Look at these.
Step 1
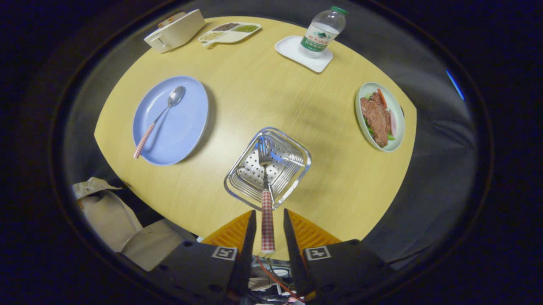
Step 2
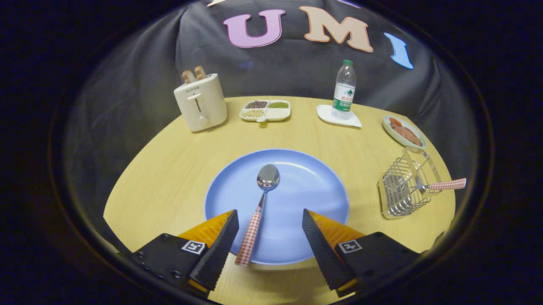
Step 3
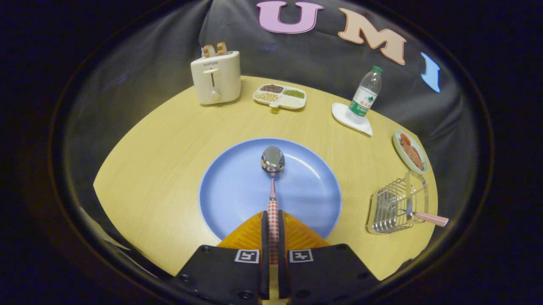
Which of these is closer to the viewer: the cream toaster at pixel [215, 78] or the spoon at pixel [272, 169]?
the spoon
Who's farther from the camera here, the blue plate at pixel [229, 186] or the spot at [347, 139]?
the spot at [347, 139]
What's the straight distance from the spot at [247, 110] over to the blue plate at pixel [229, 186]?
approx. 9.8 inches
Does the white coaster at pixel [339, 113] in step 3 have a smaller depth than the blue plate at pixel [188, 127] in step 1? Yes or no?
no
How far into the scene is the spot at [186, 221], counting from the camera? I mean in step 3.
approx. 6.6 inches
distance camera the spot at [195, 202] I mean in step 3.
approx. 7.5 inches
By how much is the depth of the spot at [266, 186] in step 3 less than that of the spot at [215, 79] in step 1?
1.5 inches
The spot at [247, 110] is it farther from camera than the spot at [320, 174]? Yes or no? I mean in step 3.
yes
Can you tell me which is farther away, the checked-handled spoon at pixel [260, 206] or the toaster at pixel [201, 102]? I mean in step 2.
the toaster
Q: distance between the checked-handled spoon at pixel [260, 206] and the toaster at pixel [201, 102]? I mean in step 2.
approx. 13.3 inches
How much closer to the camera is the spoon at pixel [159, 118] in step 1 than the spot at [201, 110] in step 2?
4.2 inches
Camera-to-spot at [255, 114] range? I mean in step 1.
approx. 10.4 inches
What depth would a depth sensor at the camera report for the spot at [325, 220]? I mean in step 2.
approx. 4.3 inches
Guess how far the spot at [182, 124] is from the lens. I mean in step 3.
approx. 12.5 inches
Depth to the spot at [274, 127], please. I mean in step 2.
approx. 14.7 inches
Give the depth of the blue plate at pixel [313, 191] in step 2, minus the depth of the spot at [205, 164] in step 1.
-2.2 inches
